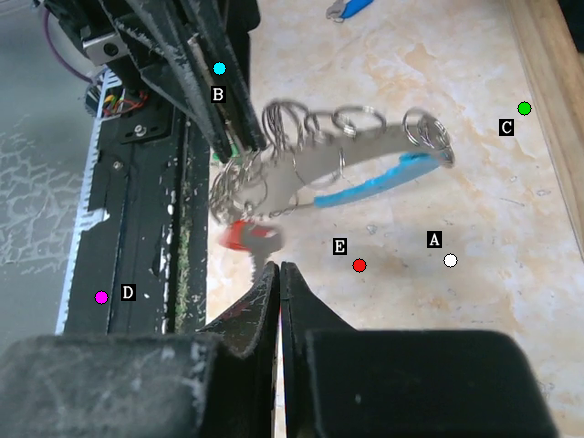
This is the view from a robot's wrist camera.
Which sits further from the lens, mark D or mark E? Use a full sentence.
For mark E versus mark D, the deeper object is mark D.
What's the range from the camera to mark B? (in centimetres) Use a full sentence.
The estimated depth of mark B from the camera is 10.7 centimeters.
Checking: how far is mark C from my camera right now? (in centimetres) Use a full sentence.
The depth of mark C is 33.1 centimeters.
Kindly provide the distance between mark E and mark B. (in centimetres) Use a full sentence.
The distance separating mark E and mark B is roughly 24.1 centimeters.
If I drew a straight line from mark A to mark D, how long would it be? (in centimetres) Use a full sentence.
distance from mark A to mark D is roughly 34.0 centimeters
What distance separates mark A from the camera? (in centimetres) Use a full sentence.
The distance from the camera to mark A is 29.9 centimeters.
